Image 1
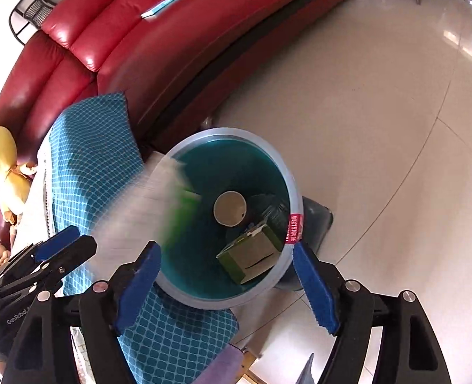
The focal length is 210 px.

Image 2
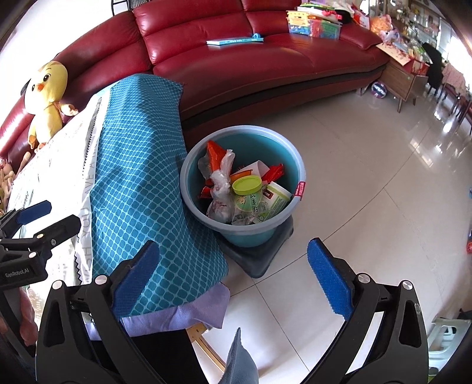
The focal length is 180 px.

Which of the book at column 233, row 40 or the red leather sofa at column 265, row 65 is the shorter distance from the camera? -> The red leather sofa
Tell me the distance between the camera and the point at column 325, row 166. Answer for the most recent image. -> 0.815 meters
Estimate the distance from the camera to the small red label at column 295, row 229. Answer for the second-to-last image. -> 0.208 meters
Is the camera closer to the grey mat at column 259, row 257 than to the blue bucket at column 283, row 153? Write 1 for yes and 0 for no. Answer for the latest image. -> 0
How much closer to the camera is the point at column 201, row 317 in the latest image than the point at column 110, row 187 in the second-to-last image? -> 0.136 meters
